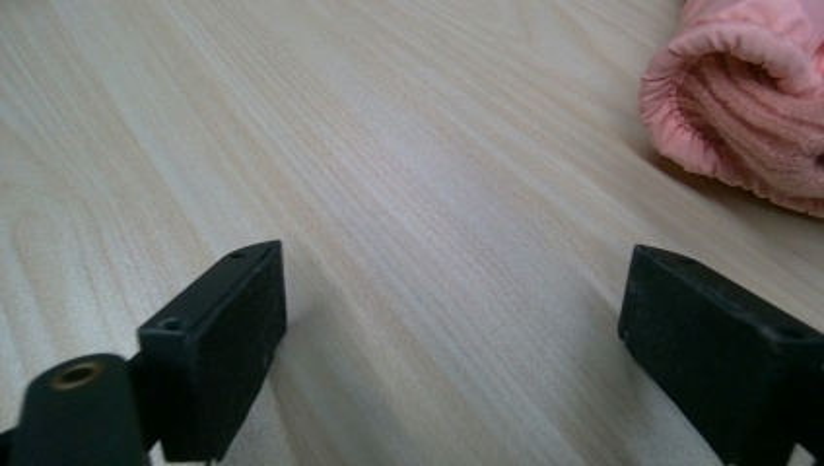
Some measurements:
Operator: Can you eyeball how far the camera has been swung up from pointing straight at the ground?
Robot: 29 degrees
